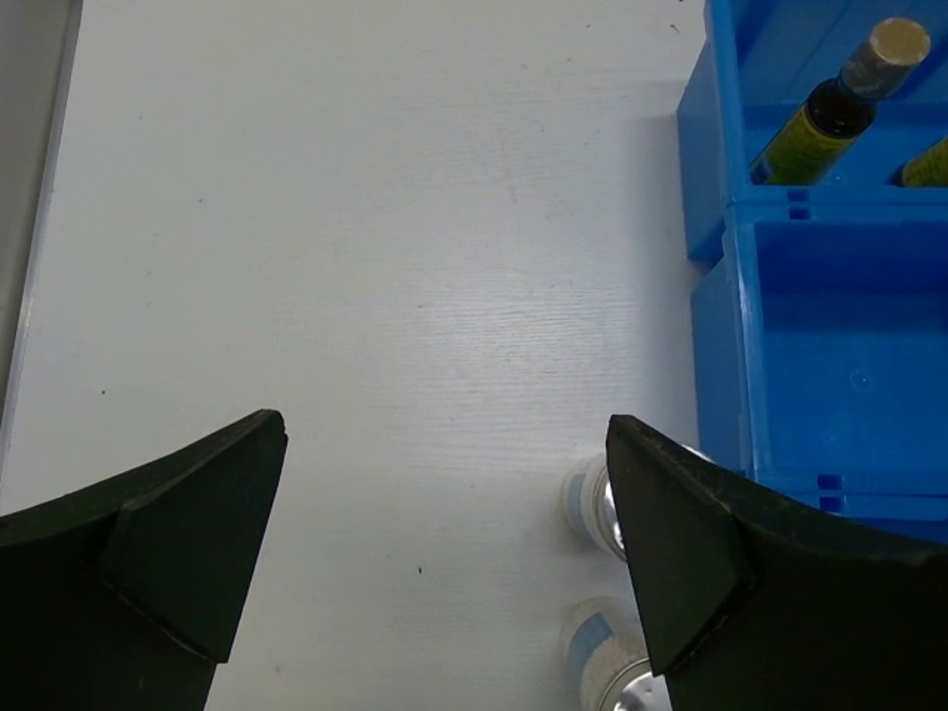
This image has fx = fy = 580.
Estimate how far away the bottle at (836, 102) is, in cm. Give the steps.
Actual size ≈ 3.6 cm
Edge pixels: (817, 85), (865, 129)
Size in pixels = √((865 - 817)² + (129 - 85)²) = 65 px
Distance = focal length × actual size / size in pixels = 580 × 3.6 / 65 = 32.1 cm
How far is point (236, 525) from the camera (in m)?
0.120
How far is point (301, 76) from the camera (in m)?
0.474
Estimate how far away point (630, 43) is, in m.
0.464
